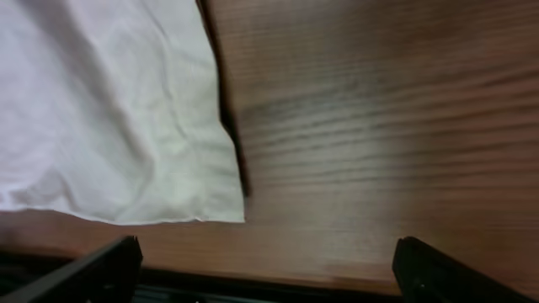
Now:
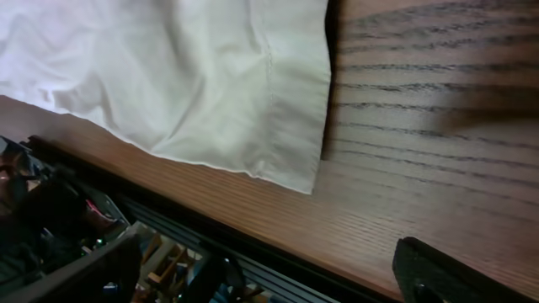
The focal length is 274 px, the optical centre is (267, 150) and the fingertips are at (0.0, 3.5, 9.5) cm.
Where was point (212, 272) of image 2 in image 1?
out of view
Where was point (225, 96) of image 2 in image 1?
[169, 170]
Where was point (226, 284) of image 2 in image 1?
out of view
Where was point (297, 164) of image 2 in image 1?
[230, 203]
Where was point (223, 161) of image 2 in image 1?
[177, 214]
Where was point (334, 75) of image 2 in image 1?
[237, 142]
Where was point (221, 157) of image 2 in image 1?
[176, 212]
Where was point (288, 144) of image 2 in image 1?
[220, 191]
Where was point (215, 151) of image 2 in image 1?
[169, 209]
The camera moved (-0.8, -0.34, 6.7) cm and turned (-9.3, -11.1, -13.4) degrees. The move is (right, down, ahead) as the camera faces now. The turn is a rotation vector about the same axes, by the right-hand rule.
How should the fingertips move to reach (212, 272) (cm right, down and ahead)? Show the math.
Match in image 1: out of view, so can't triangulate
Depth by eye ≈ 27.5 cm
Right of the camera = (x - centre x) × depth / focal length = (212 - 267) × 27.5 / 274 = -5.5 cm
Down from the camera = (y - centre y) × depth / focal length = (272 - 150) × 27.5 / 274 = 12.2 cm
Offset = (right, down, depth) - fingertips = (-5.5, 12.2, 27.5) - (0.0, 3.5, 9.5) = (-5.5, 8.7, 18.0) cm
Between the fingers? no
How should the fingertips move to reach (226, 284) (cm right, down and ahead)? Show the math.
Match in image 1: out of view, so can't triangulate
Depth by eye ≈ 28.9 cm
Right of the camera ≈ -4.3 cm
Down from the camera ≈ 14.3 cm
Offset = (right, down, depth) - fingertips = (-4.3, 14.3, 28.9) - (0.0, 3.5, 9.5) = (-4.3, 10.8, 19.4) cm
Between the fingers? no
